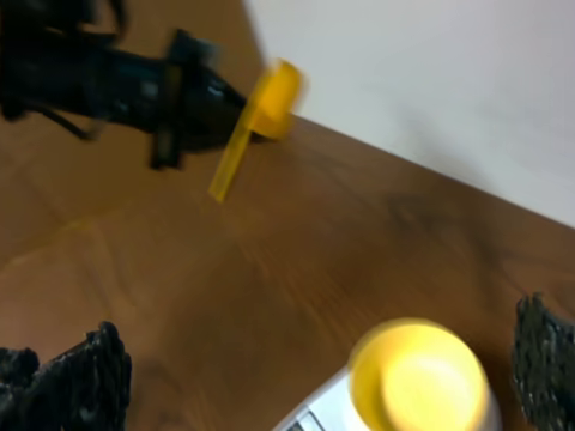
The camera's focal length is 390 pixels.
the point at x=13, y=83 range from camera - 11.1 inches
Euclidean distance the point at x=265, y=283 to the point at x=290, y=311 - 2.9 inches
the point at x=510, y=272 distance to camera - 19.0 inches
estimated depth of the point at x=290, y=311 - 21.7 inches
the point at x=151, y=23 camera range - 32.6 inches
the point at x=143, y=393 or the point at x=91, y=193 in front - The point at x=143, y=393
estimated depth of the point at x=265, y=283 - 23.9 inches
